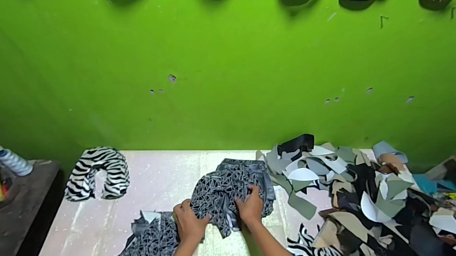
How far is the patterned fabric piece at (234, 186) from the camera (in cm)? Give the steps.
Edge pixels: (194, 213), (268, 174)
Physical span ≈ 26.7 cm
Apparent span = sqrt((268 - 194)^2 + (213 - 174)^2) = 84 px
Focal length ≈ 220 px
Distance = focal length * physical span / apparent span = 220 * 26.7 / 84 = 69.9 cm
